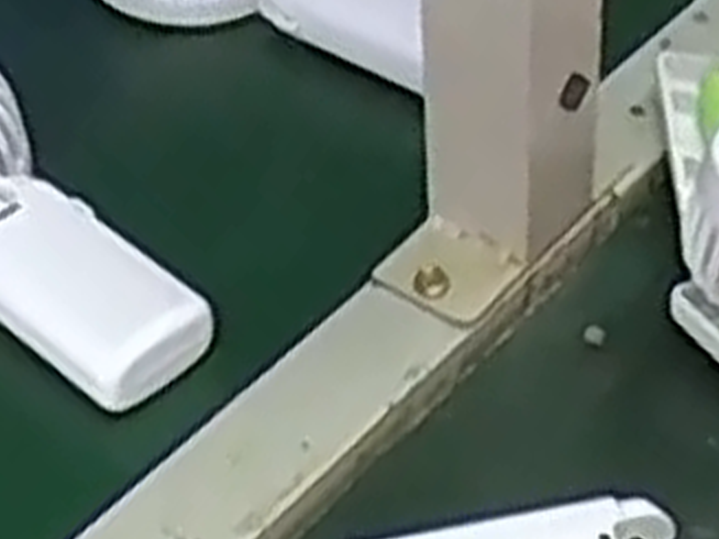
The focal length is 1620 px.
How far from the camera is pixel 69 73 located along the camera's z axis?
0.641 meters

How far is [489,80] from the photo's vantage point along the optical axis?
0.488 meters

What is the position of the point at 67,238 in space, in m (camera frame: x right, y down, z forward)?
(-0.093, -0.010, 0.524)

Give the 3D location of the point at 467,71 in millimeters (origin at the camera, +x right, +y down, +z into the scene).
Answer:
(33, -60, 491)

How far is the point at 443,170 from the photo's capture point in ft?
1.719

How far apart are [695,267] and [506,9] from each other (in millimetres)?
95

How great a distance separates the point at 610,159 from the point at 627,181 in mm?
30

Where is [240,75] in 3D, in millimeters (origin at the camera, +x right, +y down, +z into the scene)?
(-46, -75, 634)

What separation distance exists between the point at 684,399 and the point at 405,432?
0.086 metres

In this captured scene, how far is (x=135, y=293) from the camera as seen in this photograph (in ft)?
1.672

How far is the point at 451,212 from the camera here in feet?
1.742

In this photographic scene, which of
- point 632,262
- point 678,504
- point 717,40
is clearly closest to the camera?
point 678,504

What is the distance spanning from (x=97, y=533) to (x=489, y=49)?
17.9 cm

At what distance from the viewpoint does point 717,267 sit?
0.471m

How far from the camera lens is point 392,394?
1.612 feet

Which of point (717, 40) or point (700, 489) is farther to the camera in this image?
point (717, 40)

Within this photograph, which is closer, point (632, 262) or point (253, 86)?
point (632, 262)

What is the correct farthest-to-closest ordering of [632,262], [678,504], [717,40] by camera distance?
[717,40]
[632,262]
[678,504]

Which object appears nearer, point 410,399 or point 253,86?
point 410,399

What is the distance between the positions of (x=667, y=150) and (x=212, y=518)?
8.03 inches

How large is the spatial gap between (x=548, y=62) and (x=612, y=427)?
0.112 m

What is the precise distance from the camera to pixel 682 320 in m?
0.496

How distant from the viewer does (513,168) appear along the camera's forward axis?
1.656 ft
